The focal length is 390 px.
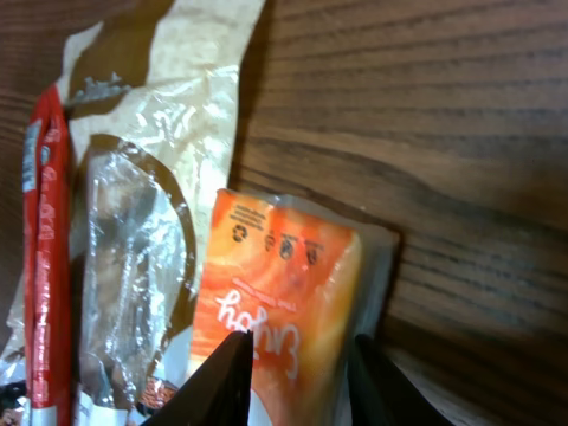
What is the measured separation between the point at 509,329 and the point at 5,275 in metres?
0.304

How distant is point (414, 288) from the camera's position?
4.09 inches

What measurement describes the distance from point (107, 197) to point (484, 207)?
130mm

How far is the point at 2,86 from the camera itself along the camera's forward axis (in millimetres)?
287

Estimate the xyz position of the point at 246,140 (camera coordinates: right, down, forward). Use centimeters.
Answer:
(-1.4, -2.7, 14.3)

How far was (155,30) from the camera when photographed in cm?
14.9

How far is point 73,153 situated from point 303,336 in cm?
12.2

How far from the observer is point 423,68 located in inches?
4.13

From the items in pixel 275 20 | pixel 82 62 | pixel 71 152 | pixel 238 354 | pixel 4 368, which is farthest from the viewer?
pixel 4 368

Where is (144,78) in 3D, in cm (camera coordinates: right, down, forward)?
(-5.2, -5.0, 14.6)

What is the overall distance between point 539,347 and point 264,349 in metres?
0.067

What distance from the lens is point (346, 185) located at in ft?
0.386

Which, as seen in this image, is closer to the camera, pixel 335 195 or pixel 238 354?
pixel 238 354

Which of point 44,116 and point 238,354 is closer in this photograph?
point 238,354

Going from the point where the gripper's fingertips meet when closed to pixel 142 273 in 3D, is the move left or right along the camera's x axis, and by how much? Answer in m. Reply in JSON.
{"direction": "left", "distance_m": 0.057}

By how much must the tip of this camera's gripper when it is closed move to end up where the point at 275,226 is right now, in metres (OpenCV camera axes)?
(-0.007, -0.031, 0.004)

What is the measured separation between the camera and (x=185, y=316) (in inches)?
5.45

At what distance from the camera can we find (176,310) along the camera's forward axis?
13.9 cm

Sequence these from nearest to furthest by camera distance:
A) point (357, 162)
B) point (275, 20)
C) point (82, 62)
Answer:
point (357, 162)
point (275, 20)
point (82, 62)

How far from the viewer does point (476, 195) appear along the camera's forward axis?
95 mm

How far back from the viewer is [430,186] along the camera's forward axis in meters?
0.103

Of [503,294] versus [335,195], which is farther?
[335,195]

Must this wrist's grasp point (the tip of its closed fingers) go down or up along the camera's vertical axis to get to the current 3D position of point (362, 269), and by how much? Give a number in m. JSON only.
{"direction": "up", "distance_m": 0.021}

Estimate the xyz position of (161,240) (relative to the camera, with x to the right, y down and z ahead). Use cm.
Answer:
(-4.4, 1.0, 14.3)

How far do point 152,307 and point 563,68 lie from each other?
0.142m

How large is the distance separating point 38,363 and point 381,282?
12.9 cm

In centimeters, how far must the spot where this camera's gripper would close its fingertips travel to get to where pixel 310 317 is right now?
0.9
